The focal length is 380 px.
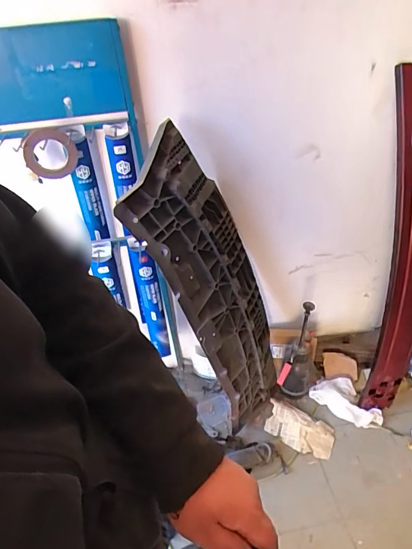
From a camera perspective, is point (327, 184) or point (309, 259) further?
point (309, 259)

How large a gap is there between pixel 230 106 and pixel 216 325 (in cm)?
67.2

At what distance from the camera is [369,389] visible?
146.2 cm

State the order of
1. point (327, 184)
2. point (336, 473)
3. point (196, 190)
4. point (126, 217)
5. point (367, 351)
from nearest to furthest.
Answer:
point (126, 217) < point (196, 190) < point (327, 184) < point (336, 473) < point (367, 351)

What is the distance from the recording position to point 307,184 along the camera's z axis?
1.25 metres

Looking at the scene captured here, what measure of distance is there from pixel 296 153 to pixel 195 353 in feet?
2.84

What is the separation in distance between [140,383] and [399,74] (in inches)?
39.75

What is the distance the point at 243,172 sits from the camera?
1.27 meters

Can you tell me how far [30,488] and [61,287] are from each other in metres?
0.19

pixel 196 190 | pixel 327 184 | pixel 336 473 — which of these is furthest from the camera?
pixel 336 473

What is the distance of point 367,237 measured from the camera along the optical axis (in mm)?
1418

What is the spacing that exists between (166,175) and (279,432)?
1069 mm

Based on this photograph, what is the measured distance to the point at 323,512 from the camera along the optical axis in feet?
4.26

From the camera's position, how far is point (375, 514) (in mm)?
1335

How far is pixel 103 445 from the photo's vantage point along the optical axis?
1.200 ft

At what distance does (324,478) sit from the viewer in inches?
54.01

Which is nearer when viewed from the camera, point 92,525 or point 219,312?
point 92,525

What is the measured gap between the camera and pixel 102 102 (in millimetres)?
909

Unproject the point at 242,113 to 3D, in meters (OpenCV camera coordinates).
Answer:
(0.108, -0.480, 1.148)

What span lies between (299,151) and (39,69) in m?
0.74

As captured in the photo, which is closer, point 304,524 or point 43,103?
point 43,103

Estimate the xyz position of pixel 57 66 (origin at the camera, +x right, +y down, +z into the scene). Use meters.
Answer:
(-0.328, -0.459, 0.849)

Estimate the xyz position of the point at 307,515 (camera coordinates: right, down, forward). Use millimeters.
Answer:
(345, 817, 1303)
